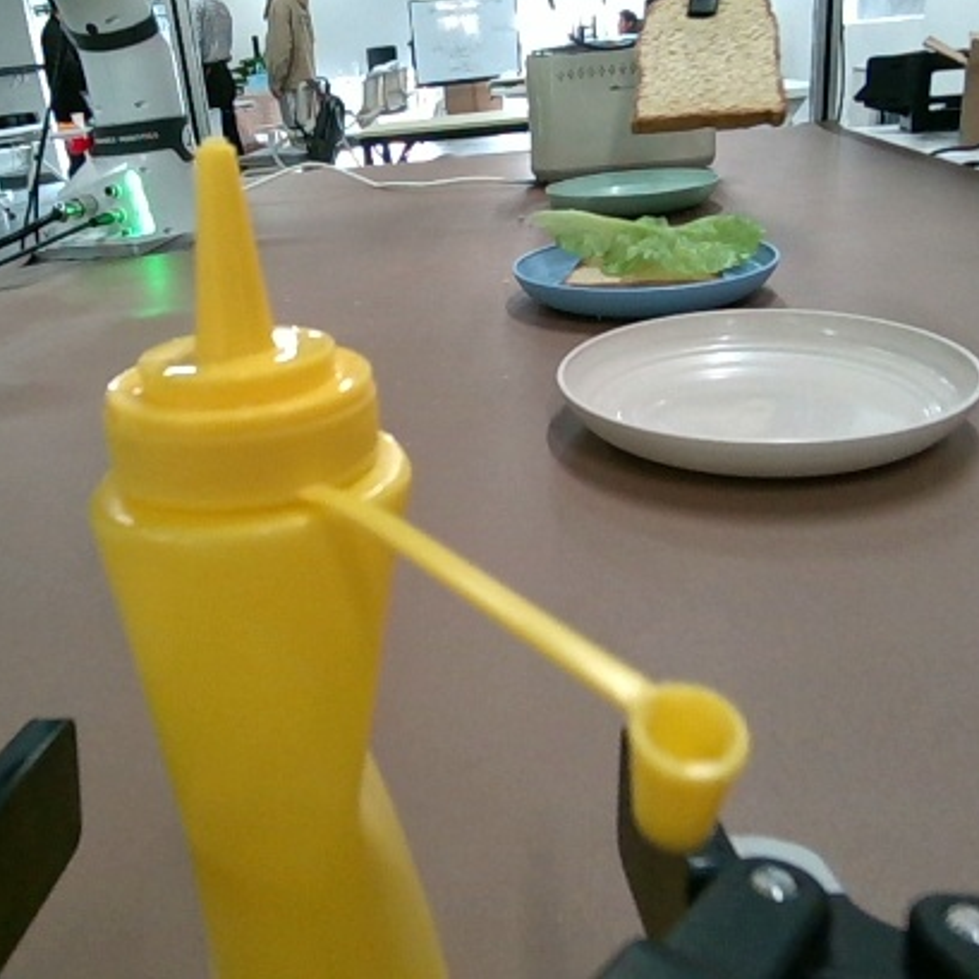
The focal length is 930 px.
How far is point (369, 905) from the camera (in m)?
0.165
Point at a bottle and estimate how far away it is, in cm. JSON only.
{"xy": [254, 597], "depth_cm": 12.8}
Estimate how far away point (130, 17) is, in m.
1.056
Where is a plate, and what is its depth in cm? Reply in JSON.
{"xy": [733, 391], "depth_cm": 48.6}
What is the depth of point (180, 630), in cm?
13.2
